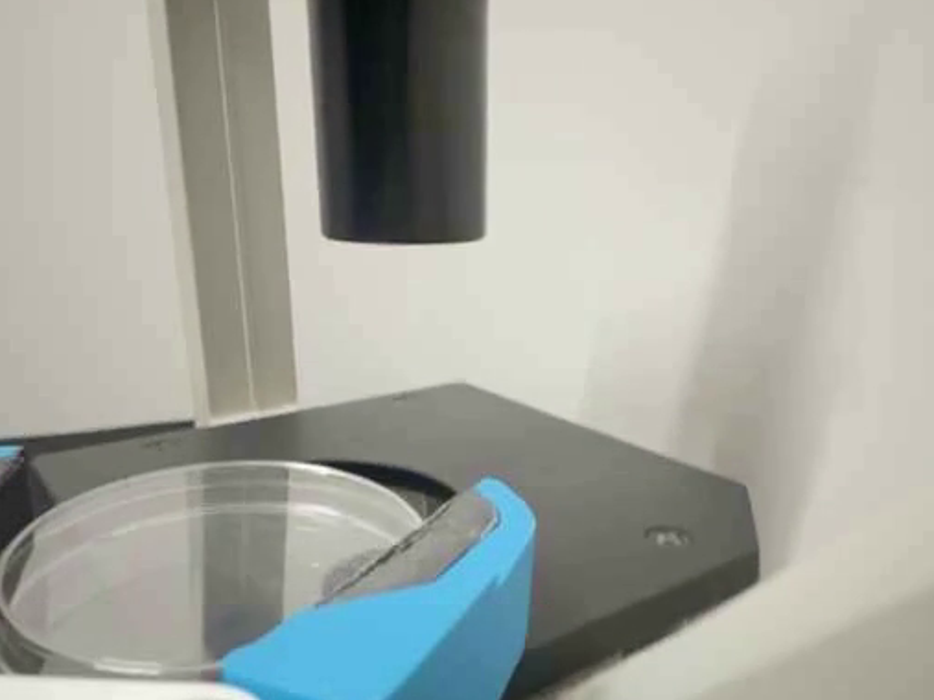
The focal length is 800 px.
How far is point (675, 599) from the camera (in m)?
0.20
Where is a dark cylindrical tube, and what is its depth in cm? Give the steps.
Position in the image: (398, 50)
Endpoints: (315, 114), (485, 114)
Span in pixels = 485 − 315 = 170 px
Actual span ≈ 4.5 cm
Depth = focal length × actual span ÷ span in pixels = 800 × 4.5 ÷ 170 = 21.2 cm
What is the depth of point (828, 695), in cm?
12.3
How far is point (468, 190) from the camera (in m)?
0.22
